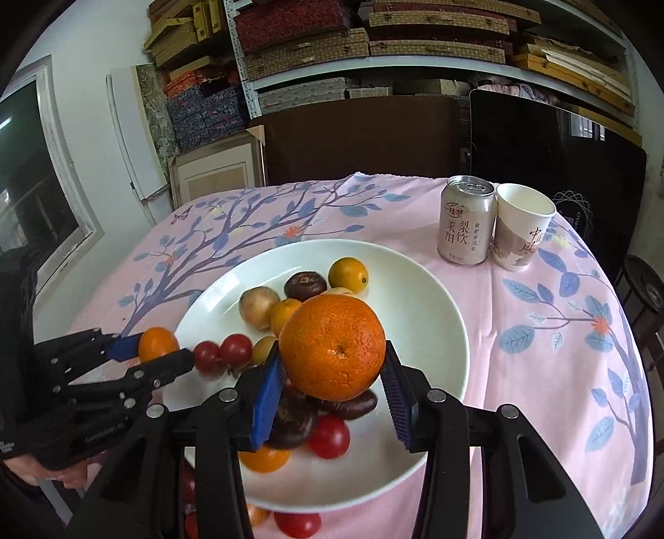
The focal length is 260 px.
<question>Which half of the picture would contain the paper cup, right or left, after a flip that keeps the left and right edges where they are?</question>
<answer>right</answer>
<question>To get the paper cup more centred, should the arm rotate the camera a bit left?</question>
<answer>no</answer>
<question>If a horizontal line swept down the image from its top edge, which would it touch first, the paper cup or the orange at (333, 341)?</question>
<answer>the paper cup</answer>
